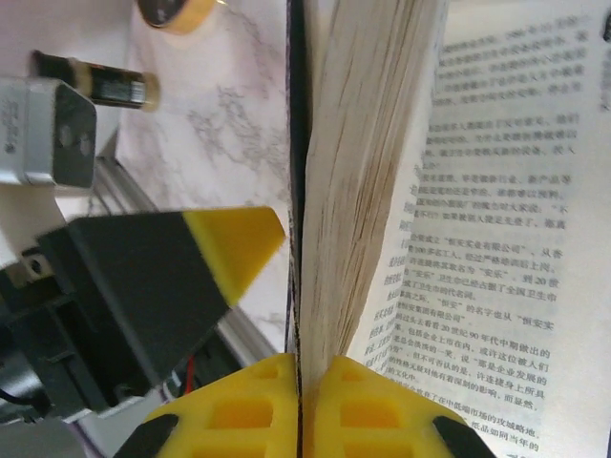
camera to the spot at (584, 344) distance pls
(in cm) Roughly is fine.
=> Roughly 15 centimeters from the viewpoint.
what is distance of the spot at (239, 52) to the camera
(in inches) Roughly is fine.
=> I'd estimate 11 inches.
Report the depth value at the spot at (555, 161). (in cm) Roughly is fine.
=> Maybe 15 centimeters.
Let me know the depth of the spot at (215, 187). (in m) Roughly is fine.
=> Around 0.32 meters.
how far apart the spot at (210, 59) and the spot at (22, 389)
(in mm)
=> Straight line: 267 millimeters.
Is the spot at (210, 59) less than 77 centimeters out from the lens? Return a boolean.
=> true
